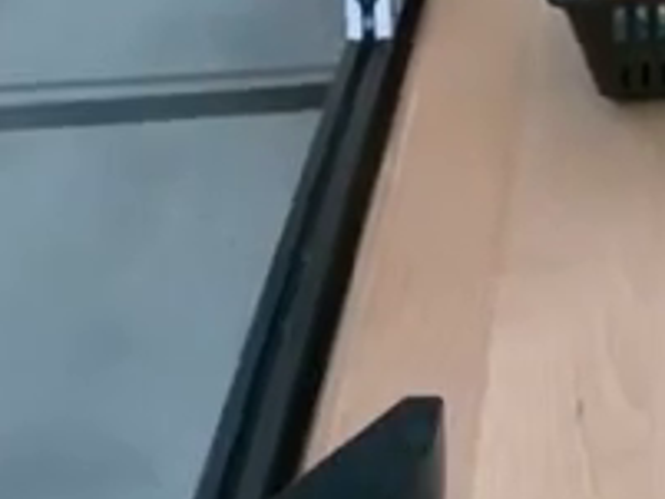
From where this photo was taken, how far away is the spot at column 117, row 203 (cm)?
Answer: 173.6 cm.
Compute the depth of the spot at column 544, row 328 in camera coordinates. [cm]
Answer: 31.2 cm.
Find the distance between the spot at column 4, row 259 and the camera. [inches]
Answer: 67.4 in.
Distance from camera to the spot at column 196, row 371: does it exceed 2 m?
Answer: Nope.
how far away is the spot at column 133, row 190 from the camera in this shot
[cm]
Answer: 174.6 cm.
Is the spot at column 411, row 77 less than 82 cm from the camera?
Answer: Yep.
